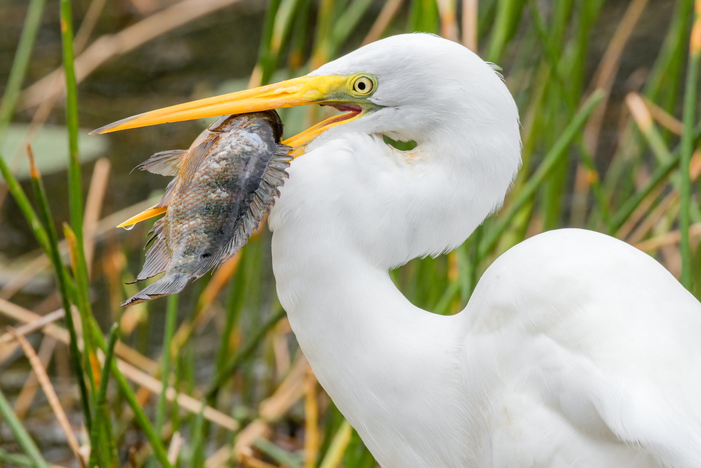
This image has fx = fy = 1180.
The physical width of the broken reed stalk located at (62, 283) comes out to 6 mm.
